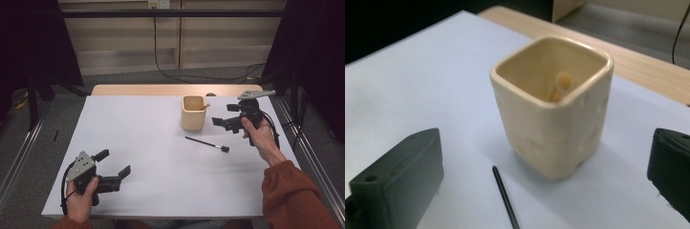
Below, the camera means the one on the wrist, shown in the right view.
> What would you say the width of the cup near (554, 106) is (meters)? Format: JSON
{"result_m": 0.099}
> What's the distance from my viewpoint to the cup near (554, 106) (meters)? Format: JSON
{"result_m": 0.159}
